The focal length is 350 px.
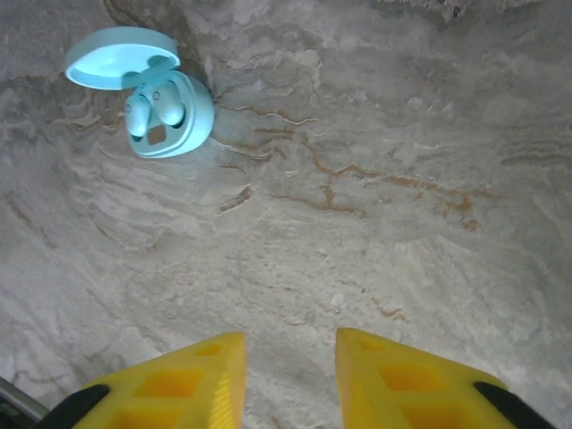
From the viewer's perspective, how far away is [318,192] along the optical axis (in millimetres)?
150

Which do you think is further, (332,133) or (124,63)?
(124,63)

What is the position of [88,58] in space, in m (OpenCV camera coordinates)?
(-0.088, -0.069, 0.153)

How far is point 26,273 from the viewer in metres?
0.350

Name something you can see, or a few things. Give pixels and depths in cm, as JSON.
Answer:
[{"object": "marble table", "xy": [402, 161], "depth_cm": 12.8}]

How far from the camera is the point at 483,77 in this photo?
11.1cm

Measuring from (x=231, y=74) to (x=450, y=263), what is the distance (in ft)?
0.431

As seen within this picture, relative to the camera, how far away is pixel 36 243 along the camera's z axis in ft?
1.079

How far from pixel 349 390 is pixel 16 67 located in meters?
0.400

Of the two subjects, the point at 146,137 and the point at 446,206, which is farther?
the point at 146,137

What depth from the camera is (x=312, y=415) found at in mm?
161

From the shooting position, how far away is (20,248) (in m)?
0.354

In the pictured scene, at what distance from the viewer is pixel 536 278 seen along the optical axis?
4.24 inches

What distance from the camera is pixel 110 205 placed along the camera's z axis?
0.810 feet

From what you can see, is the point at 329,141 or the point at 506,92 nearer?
the point at 506,92

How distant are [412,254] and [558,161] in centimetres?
5.3

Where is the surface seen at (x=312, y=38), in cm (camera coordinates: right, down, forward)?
(1.1, -7.4, 14.5)

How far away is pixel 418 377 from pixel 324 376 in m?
0.094
